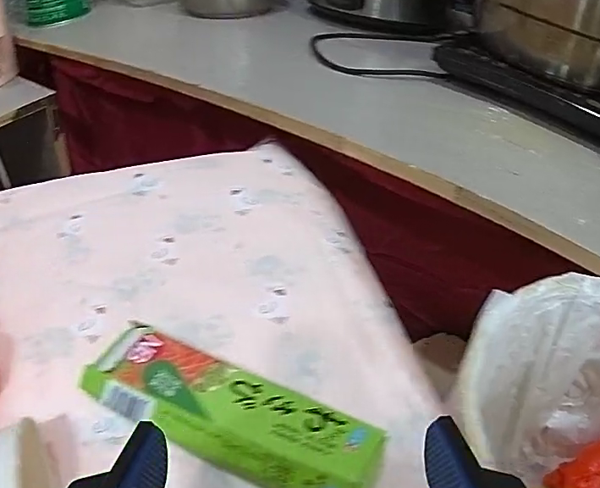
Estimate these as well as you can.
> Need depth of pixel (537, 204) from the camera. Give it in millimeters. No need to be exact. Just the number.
410
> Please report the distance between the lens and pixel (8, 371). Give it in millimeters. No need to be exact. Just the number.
283
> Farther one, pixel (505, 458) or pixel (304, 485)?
pixel (505, 458)
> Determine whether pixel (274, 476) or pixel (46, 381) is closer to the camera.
pixel (274, 476)
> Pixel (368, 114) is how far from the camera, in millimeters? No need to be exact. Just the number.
510
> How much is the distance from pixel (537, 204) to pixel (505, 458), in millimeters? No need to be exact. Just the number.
248
